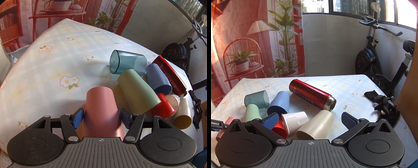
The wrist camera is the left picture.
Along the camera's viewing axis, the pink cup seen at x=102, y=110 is 5 inches out.
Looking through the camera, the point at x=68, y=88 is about 8 inches away.
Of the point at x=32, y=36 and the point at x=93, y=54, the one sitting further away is the point at x=32, y=36.
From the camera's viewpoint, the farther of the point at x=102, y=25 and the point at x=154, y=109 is the point at x=102, y=25.
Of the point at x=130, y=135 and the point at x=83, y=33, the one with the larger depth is the point at x=83, y=33.
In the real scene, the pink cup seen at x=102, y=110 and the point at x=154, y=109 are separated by 6 inches, point to point.
